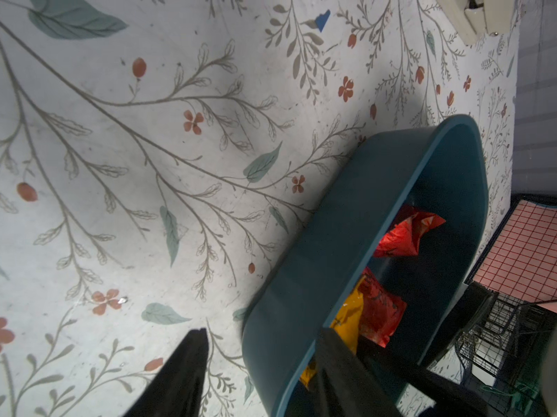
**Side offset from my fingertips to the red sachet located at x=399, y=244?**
Right: 0.124 m.

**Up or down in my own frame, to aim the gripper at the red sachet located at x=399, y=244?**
Down.

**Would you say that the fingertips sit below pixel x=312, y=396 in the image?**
No.

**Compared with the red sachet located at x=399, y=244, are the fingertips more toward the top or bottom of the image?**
Bottom.

